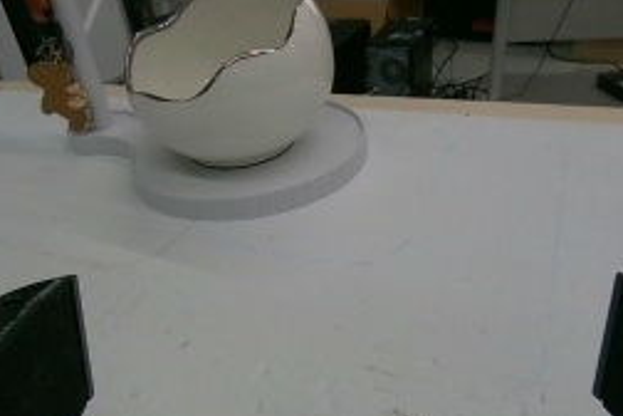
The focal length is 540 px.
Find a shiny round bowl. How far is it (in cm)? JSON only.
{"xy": [231, 68], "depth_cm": 28.7}
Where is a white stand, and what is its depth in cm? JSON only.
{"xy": [191, 191], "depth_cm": 33.4}
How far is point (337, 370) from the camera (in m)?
0.22
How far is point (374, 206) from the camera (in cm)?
31.9
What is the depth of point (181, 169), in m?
0.36
